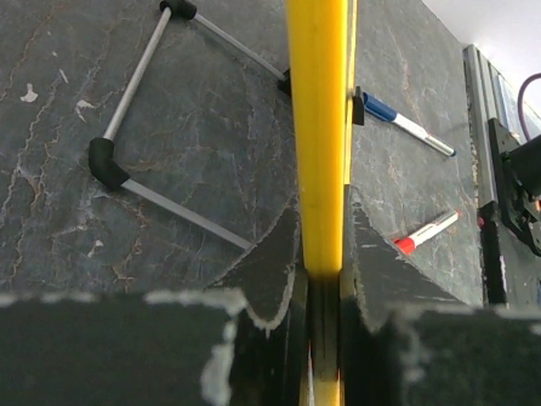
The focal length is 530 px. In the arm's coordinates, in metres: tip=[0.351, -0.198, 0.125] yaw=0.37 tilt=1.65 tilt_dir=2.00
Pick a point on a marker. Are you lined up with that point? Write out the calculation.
Marker: at (380, 110)
Spot straight below the gripper: (137, 335)
Gap right in the image: about 0.167 m
Gap up in the image: about 0.257 m
Image right, in the arm's axes = (cos(yaw), sin(yaw)) = (cos(0.37), sin(0.37)) = (0.932, 0.362)
Image up, in the arm's axes = (-sin(yaw), cos(yaw)) = (-0.362, 0.932)
Move = gap right * image right + gap up * image up = 0.167 * (0.932, 0.362) + 0.257 * (-0.362, 0.932) = (0.063, 0.300) m
Goal = tip + move = (0.351, -0.198) + (0.063, 0.300) = (0.414, 0.102) m
Distance to move = sqrt(0.063^2 + 0.300^2) = 0.307 m
Lined up (within 0.02 m)? 0.307 >= 0.02, so no
